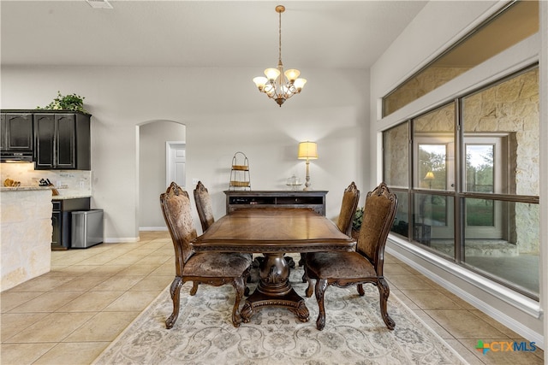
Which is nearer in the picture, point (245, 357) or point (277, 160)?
point (245, 357)

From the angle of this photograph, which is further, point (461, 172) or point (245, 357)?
point (461, 172)

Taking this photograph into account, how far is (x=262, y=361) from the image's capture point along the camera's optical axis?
1504 mm

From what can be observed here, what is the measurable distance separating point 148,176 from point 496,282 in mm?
5977

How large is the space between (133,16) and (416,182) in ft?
14.0

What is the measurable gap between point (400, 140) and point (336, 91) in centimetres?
154

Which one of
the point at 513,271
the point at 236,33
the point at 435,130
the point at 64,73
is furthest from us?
the point at 64,73

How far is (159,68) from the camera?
4.59m

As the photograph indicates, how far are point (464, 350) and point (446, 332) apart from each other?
185 mm

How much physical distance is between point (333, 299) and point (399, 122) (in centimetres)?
274

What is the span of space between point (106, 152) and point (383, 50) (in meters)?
5.11

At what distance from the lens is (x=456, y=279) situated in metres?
2.43

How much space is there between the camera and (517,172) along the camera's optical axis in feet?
6.39

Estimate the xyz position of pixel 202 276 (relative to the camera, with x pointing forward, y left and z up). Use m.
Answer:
(1.84, 0.52, -0.69)

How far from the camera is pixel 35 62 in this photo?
440 centimetres

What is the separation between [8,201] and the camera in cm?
256

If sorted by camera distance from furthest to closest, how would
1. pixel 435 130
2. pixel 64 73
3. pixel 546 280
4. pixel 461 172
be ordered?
pixel 64 73 → pixel 435 130 → pixel 461 172 → pixel 546 280

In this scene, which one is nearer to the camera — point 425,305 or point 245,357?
point 245,357

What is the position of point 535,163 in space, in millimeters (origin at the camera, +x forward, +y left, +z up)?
(1834, -1912, 138)

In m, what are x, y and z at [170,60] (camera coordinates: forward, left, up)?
(4.36, 1.79, 2.13)

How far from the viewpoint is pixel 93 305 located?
2.22m

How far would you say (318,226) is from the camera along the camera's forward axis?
2.06 meters

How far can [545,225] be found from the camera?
1512 millimetres
